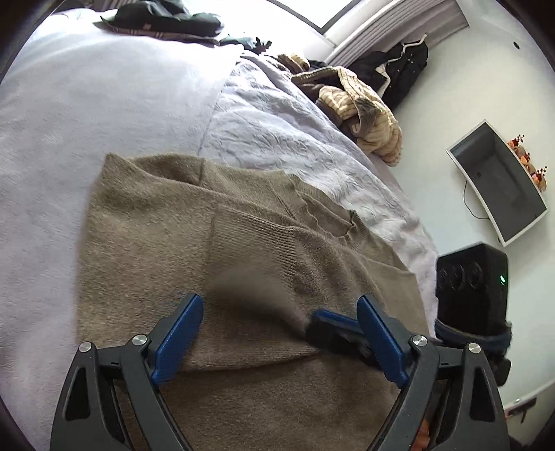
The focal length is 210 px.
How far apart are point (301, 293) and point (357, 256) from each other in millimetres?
121

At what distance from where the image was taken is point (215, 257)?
0.147m

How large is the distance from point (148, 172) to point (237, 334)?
0.148 metres

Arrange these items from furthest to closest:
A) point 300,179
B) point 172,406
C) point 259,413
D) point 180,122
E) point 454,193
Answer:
1. point 454,193
2. point 300,179
3. point 180,122
4. point 259,413
5. point 172,406

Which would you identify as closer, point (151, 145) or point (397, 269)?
point (151, 145)

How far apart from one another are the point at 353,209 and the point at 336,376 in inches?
10.17

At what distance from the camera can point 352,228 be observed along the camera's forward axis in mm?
306

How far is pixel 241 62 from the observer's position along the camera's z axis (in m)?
0.415

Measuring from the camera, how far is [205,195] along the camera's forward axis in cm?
17.0

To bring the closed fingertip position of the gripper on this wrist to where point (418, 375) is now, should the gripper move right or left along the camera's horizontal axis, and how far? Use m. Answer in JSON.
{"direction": "right", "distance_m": 0.047}

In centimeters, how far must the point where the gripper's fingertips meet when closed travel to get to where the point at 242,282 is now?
3.0

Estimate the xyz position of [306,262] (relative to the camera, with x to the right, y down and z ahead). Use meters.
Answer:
(0.025, 0.024, 0.195)

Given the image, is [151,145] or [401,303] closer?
[151,145]

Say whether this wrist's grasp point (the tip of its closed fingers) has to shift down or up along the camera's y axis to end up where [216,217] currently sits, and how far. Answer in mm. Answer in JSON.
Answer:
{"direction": "up", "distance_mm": 50}

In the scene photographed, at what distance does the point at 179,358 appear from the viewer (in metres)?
0.077

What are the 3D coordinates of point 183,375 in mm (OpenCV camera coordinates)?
(-56, 81, 96)

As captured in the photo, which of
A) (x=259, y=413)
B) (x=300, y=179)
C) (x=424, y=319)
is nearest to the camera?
(x=259, y=413)

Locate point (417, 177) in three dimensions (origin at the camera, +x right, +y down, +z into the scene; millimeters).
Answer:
(1001, -428, 1272)

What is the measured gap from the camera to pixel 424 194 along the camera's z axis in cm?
121.7

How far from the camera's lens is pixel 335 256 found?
8.79 inches

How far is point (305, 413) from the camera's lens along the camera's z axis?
12.6cm

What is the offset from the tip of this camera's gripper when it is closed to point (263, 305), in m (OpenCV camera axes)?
(-0.011, 0.015, 0.016)

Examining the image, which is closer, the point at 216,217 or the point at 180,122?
the point at 216,217

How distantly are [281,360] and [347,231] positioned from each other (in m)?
0.214

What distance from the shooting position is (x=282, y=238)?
19.1 cm

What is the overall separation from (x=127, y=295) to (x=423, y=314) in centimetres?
43.4

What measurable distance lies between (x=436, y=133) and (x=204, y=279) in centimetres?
176.2
